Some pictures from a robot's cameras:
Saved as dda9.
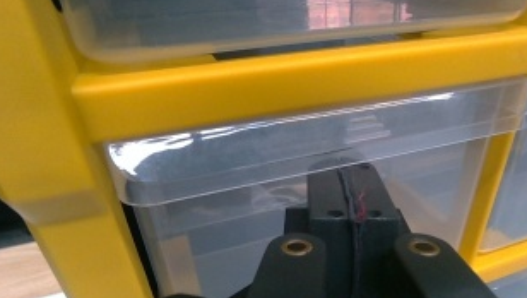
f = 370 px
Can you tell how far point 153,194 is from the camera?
87 mm
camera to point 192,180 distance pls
89 mm
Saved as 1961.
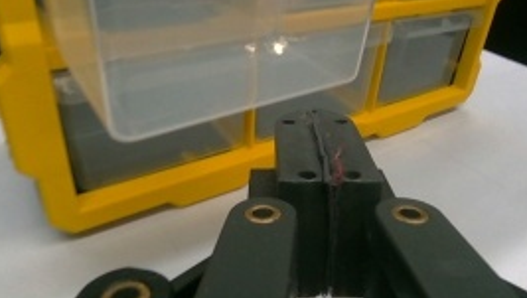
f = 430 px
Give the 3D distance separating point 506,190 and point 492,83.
220 mm
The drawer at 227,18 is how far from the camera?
155 mm
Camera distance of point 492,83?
499 mm
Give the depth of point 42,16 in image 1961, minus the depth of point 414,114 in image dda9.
94 mm
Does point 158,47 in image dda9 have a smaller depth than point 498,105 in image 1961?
yes
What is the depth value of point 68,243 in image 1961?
257 mm
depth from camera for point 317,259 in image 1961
88 mm
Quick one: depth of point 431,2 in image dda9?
90 mm
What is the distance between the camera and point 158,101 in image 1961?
150 mm
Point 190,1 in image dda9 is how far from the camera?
77 mm
